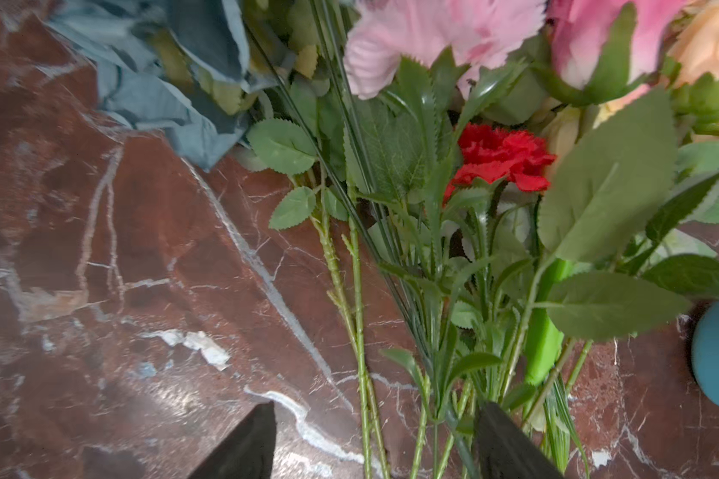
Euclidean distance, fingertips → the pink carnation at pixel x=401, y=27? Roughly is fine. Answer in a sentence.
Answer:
The gap from the gripper tips to the pink carnation at pixel x=401, y=27 is around 122 mm.
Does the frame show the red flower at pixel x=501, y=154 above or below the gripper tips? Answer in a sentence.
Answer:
The red flower at pixel x=501, y=154 appears above the gripper tips in the frame.
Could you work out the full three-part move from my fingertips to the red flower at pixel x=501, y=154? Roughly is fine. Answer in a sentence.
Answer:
The arm brings its fingertips to the red flower at pixel x=501, y=154 by translating the gripper 57 mm to the right, 68 mm up and 72 mm forward.
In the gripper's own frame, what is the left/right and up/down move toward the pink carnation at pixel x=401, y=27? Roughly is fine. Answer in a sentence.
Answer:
The sideways and vertical offset from the gripper's axis to the pink carnation at pixel x=401, y=27 is 9 mm to the right and 108 mm up.
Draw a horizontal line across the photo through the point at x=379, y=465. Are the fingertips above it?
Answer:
Yes.
